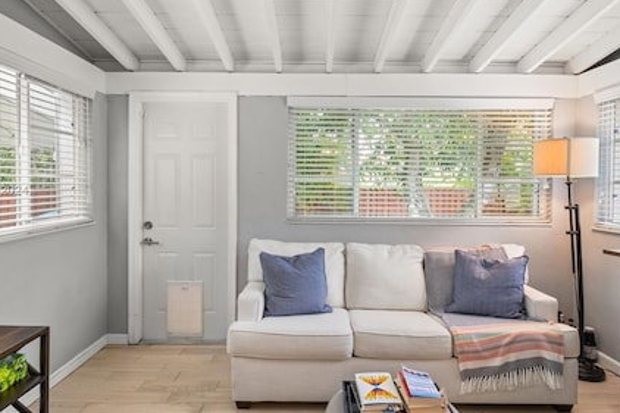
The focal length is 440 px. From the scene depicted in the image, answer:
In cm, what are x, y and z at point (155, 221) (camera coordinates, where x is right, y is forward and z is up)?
(-132, 375, -12)

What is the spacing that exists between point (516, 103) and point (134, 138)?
10.5 ft

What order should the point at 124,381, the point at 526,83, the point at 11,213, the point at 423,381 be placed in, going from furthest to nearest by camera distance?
the point at 526,83
the point at 124,381
the point at 11,213
the point at 423,381

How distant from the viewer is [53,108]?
3.03 metres

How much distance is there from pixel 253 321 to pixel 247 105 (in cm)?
182

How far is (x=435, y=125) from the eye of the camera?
3.70 m

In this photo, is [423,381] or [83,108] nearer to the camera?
[423,381]

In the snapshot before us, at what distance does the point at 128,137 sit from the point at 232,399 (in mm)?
2269

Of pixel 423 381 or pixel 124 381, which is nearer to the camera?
pixel 423 381

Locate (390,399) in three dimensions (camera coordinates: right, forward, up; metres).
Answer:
(0.34, 1.90, -0.81)

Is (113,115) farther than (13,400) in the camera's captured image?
Yes

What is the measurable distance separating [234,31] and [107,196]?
5.78 ft

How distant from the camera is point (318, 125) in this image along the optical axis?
3.72 m

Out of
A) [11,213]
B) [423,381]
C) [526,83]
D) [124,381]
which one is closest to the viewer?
[423,381]

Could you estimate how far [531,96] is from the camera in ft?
12.0

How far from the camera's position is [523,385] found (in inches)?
104

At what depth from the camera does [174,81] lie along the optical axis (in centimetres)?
367

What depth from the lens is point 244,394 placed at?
2690mm

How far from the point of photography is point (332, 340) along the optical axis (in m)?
2.66

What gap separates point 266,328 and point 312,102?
189 centimetres

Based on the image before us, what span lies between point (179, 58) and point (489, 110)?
2593mm

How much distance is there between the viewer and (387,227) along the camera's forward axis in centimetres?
372

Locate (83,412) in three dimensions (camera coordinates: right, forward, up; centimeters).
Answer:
(-134, 264, -121)
